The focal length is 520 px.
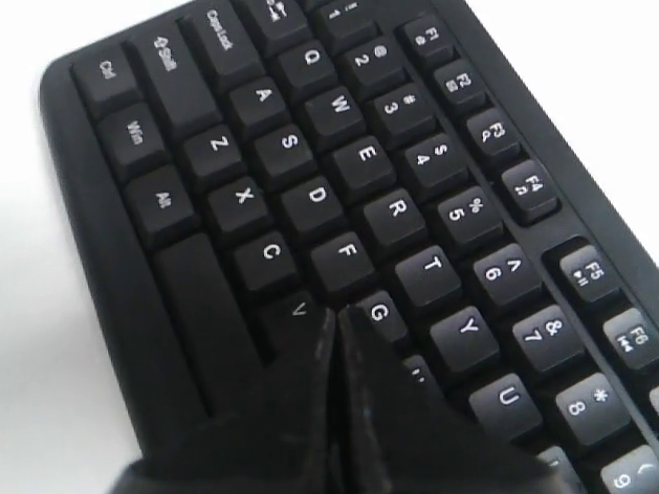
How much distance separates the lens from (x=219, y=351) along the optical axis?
0.138m

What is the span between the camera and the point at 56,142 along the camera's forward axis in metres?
0.161

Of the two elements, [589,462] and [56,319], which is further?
[56,319]

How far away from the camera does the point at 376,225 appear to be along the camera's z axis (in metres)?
0.144

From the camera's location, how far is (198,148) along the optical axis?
0.502 feet

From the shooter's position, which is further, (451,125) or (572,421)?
(451,125)

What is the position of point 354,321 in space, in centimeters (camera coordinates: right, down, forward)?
(0.5, 1.5, 10.7)

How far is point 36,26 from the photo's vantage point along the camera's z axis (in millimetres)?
181

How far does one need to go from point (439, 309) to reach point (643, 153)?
0.296ft

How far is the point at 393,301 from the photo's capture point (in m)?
0.141

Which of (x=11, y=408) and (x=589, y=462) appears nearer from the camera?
(x=589, y=462)

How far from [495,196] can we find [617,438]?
68 millimetres

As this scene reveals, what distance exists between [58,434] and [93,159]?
0.261ft

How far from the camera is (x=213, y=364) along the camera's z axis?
5.40 inches

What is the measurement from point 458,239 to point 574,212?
0.034m

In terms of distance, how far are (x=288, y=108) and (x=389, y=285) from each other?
63 mm

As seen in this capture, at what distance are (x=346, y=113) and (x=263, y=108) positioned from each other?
25 mm

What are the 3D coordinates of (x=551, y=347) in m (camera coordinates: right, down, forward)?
(0.057, 0.026, 0.134)

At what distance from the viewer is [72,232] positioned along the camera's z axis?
0.517 feet

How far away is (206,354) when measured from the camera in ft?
0.453

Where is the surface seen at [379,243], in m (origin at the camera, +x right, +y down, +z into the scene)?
(0.014, -0.001, 0.143)
